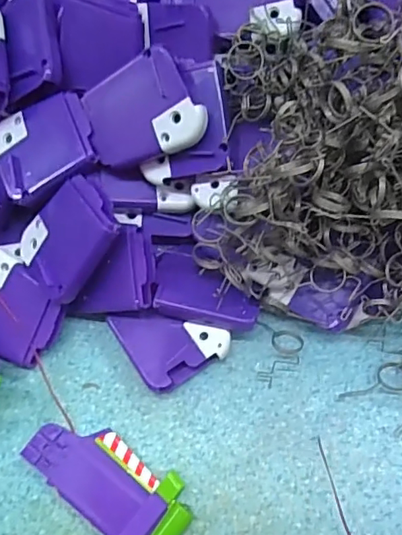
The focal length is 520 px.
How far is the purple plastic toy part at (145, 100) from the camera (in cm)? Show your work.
Opposite edges: (95, 151), (187, 89)
True size ≈ 5.8 cm
Size in the image = √((187 − 95)² + (151 − 89)²) = 111 px
Depth = focal length × true size ÷ size in the image = 520 × 5.8 ÷ 111 = 27.2 cm
